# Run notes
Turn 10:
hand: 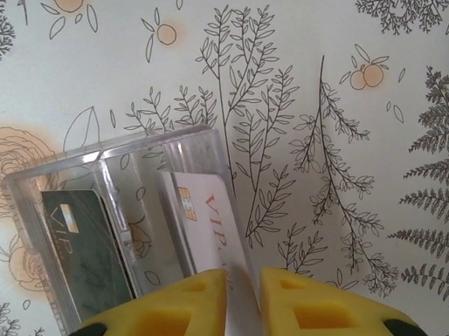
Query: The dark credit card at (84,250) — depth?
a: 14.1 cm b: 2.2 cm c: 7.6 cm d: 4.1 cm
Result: a: 14.1 cm
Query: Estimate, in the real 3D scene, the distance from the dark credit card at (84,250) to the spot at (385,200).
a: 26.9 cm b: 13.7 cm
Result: b: 13.7 cm
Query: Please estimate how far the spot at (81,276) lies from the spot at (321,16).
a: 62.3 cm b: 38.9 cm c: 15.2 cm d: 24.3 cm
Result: c: 15.2 cm
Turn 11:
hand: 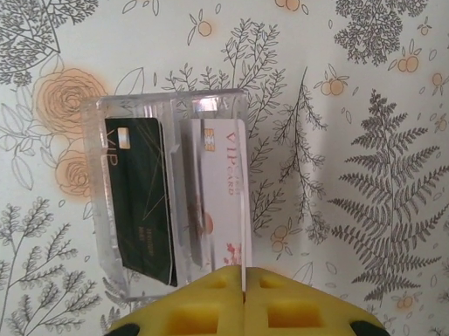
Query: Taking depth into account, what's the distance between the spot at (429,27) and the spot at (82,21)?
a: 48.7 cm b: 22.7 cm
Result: b: 22.7 cm
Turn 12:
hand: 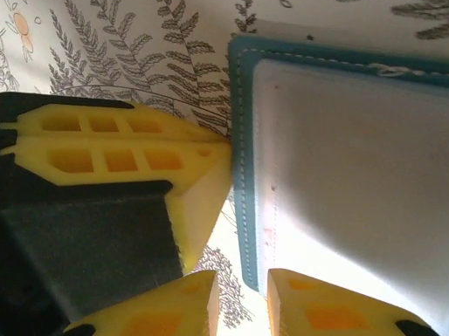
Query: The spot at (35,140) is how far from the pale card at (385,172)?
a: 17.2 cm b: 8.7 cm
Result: b: 8.7 cm
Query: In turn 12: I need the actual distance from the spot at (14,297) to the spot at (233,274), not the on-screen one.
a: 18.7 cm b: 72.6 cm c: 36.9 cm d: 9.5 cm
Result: d: 9.5 cm
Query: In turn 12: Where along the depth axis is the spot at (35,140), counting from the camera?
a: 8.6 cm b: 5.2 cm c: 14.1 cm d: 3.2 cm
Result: a: 8.6 cm
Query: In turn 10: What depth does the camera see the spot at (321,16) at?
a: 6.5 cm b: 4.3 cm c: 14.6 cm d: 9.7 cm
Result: c: 14.6 cm
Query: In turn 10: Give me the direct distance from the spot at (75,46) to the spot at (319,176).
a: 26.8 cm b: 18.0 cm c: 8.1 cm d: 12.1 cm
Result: d: 12.1 cm
